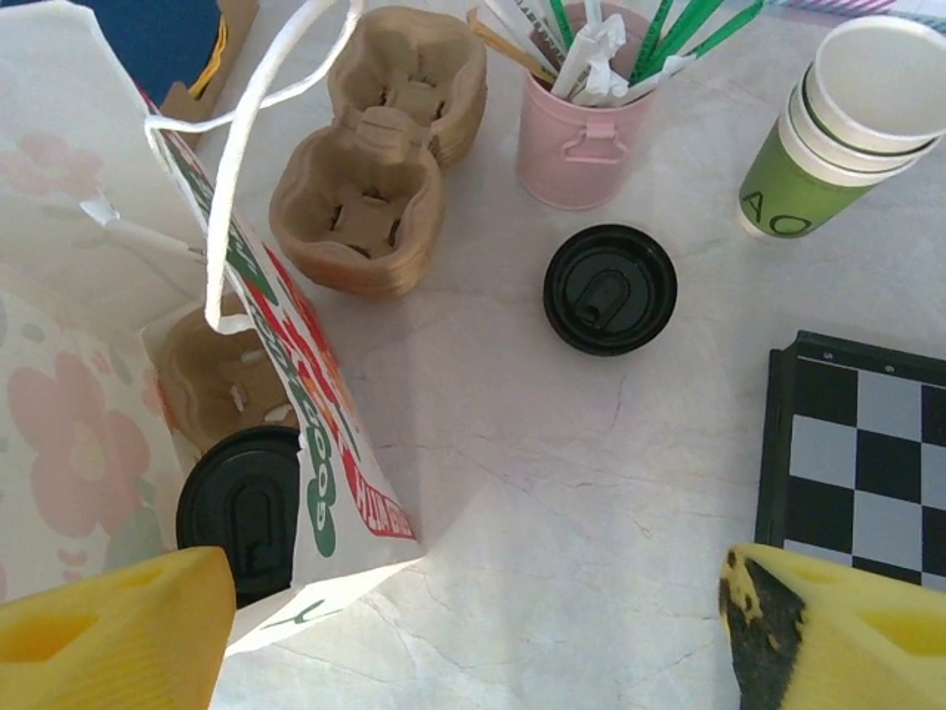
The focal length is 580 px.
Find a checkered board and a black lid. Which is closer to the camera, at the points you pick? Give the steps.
Checkered board: at (852, 487), depth: about 35.9 cm
Black lid: at (609, 277), depth: about 42.0 cm
Compare the depths: 35.9 < 42.0
Closer to the camera: checkered board
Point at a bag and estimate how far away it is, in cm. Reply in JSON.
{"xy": [83, 184], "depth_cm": 26.2}
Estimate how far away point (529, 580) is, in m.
0.383
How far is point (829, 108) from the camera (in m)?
0.326
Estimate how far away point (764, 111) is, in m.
0.498
